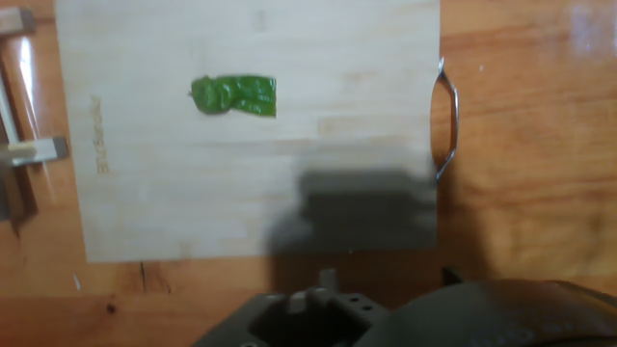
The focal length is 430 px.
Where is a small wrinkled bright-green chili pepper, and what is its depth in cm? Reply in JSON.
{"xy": [243, 93], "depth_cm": 37.9}
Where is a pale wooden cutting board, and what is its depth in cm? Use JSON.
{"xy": [189, 182], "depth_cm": 40.3}
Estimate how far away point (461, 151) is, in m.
0.420
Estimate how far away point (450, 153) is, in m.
0.418
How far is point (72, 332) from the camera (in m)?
0.444
